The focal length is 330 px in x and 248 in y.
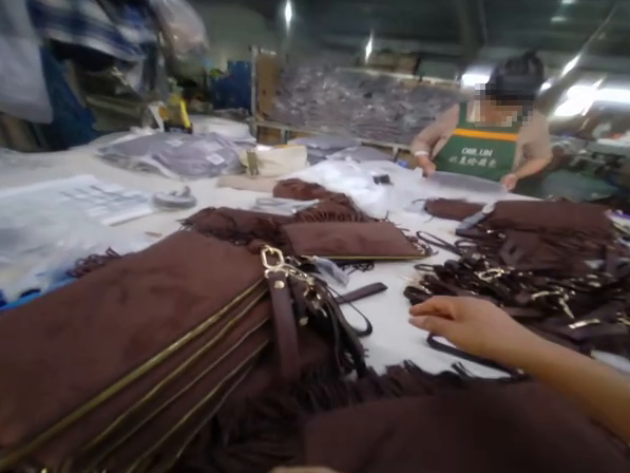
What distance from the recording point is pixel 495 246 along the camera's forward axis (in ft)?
2.635

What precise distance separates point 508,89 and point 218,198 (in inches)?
47.07

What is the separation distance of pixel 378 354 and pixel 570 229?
2.542 feet

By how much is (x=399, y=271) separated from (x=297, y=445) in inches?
18.72

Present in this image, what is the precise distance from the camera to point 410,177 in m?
1.184

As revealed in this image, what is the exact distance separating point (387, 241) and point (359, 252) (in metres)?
0.086

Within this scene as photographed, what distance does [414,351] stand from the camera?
0.453 meters

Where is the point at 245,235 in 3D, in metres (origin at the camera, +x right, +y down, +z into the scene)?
(-0.148, 0.000, 0.731)

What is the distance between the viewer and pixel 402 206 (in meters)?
1.098

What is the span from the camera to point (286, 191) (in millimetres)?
994

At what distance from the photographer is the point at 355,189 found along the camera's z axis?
0.983 m

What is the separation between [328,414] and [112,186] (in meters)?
0.995

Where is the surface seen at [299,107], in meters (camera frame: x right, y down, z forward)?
(-0.096, -1.169, 2.420)

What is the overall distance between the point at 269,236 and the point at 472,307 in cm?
49.4

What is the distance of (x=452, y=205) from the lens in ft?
3.716

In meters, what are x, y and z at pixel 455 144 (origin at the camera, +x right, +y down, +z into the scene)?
(0.637, -0.539, 1.500)

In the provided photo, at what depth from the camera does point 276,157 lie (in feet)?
4.186

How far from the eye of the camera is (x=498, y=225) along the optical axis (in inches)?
34.85
